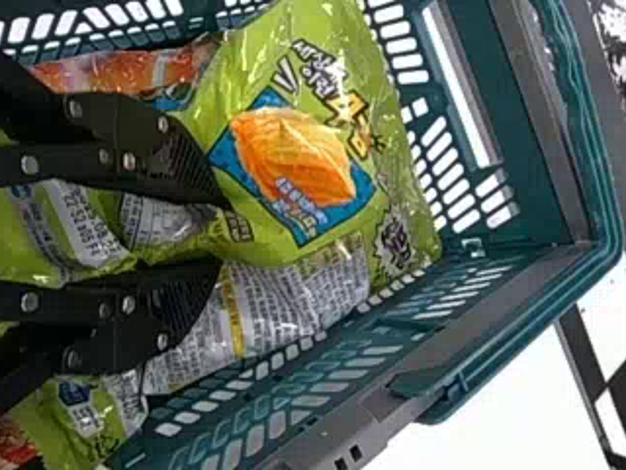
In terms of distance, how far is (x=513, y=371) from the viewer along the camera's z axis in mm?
354

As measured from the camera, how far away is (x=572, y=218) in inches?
7.02

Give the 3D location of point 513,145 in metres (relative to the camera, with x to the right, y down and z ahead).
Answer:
(0.094, -0.042, 0.191)

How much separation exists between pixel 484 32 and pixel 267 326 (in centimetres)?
17.2

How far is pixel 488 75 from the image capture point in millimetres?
186

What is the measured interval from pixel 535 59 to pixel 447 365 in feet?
0.420

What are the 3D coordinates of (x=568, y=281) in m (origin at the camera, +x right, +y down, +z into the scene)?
(0.102, 0.018, 0.161)

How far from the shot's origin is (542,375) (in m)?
0.368

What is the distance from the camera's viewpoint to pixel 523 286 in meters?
0.169

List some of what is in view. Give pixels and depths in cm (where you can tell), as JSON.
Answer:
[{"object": "green snack bag", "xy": [384, 138]}, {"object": "slatted crate wall", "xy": [521, 284], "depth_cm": 17.2}, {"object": "silver-backed bag", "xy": [296, 298], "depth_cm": 22.1}]

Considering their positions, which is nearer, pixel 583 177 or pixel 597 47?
pixel 583 177

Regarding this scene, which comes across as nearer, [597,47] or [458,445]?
[458,445]

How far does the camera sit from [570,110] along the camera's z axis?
167 mm

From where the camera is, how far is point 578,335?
1514mm

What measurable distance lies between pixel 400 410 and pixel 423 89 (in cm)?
16.8

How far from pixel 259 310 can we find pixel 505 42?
169 millimetres

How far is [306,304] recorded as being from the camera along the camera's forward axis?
221 mm

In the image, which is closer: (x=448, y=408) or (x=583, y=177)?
(x=448, y=408)
